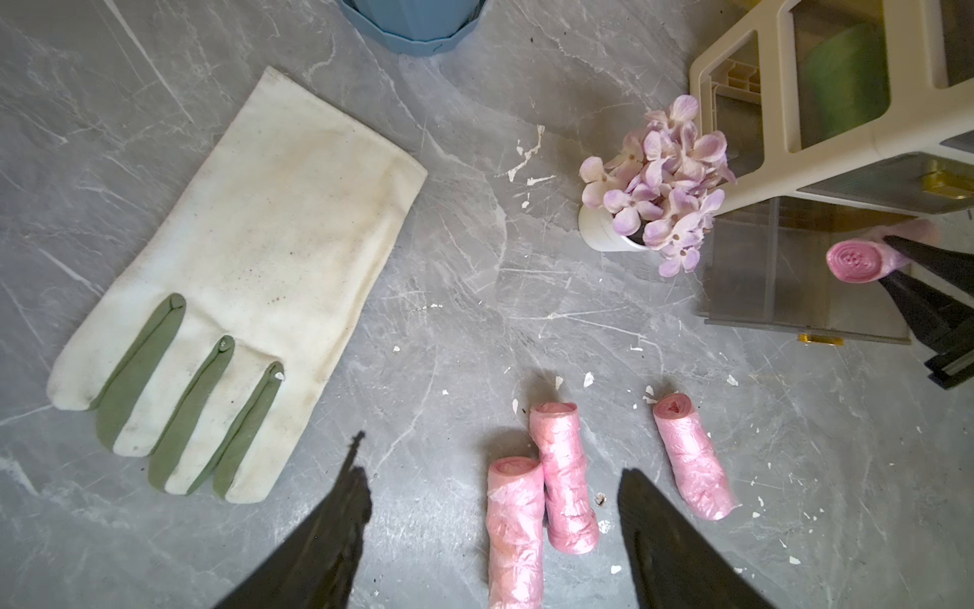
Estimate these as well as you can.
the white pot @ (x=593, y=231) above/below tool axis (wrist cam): Up by 0.003 m
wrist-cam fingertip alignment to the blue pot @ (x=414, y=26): Left by 0.056 m; up by 0.140 m
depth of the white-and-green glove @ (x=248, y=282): 0.228 m
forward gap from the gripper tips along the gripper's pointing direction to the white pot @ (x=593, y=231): 0.218 m
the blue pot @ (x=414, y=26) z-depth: 0.250 m
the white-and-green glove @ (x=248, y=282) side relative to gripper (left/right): Left
